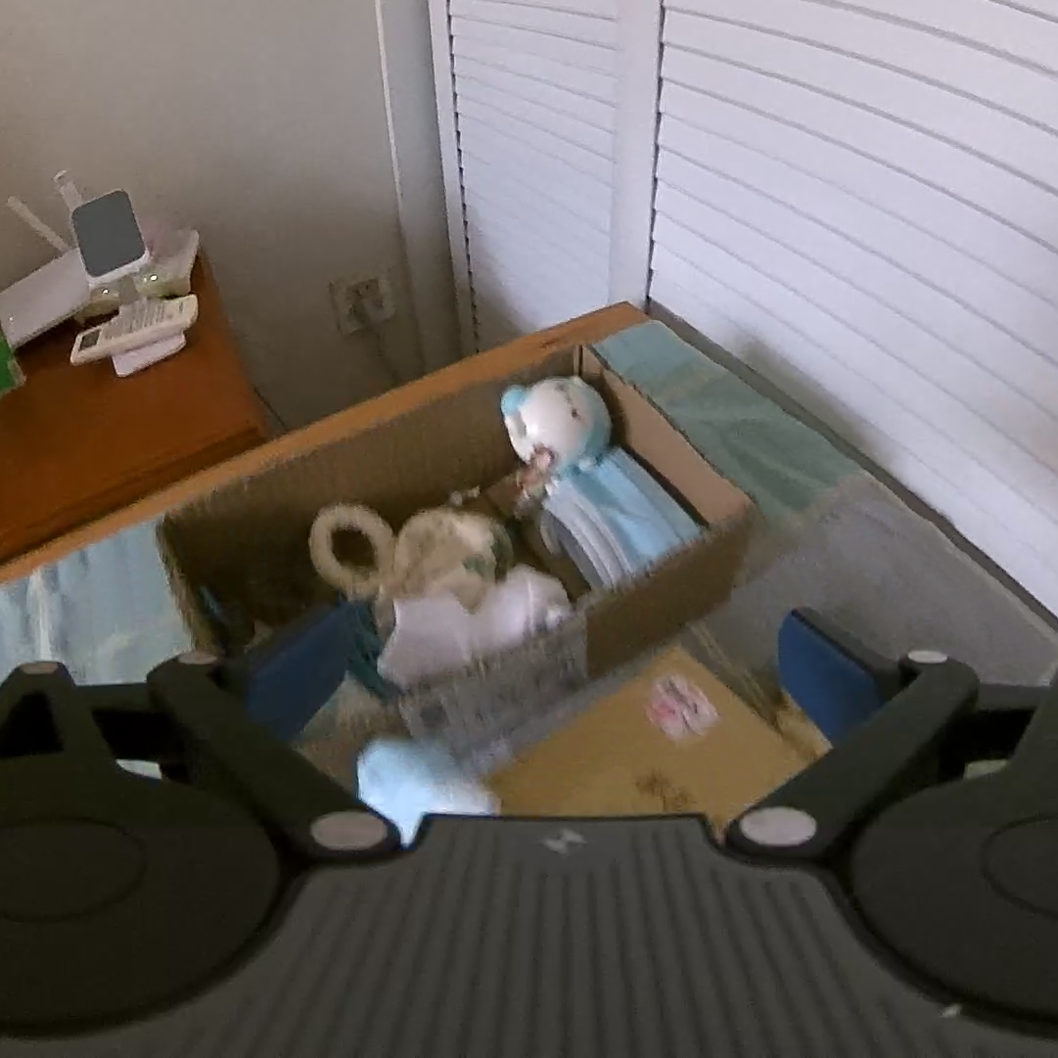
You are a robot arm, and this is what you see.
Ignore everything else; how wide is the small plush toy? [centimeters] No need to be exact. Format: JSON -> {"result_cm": 5}
